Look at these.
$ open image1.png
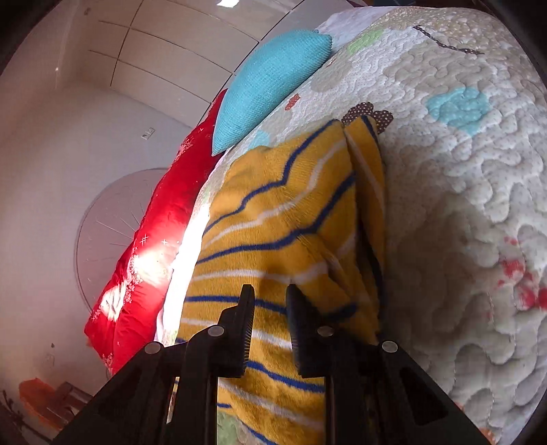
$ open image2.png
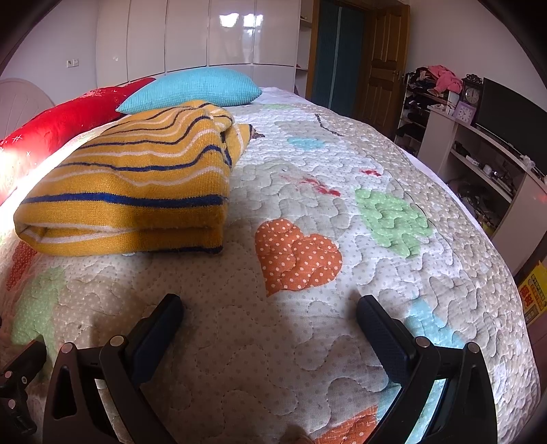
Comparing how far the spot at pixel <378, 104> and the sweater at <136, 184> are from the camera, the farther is the spot at pixel <378, 104>.
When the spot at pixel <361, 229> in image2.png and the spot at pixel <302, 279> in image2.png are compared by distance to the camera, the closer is the spot at pixel <302, 279> in image2.png.
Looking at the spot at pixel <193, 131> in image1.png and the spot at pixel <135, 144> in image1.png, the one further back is the spot at pixel <135, 144> in image1.png.
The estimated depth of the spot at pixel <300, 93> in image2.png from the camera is 224.7cm.
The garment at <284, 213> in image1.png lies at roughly 12.7cm from the camera.
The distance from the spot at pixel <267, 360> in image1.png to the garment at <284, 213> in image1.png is 8.6cm.
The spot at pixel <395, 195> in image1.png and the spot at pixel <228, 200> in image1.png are 14.2cm apart.
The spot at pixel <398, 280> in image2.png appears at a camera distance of 11.5cm.
